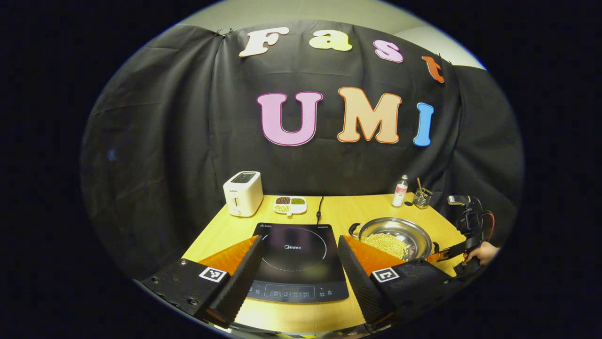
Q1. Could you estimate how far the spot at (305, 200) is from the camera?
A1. It's 0.732 m away.

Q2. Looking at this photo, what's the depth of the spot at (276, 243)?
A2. 0.394 m.

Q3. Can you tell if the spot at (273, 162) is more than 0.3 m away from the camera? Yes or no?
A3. yes

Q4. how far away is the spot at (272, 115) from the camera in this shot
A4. That's 0.654 m.

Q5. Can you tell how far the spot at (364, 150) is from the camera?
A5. Looks like 0.683 m.

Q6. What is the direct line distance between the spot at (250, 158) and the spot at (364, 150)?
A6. About 0.577 m apart.

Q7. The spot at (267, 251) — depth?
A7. Somewhere near 0.361 m.

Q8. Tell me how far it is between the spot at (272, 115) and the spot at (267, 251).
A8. ~0.631 m

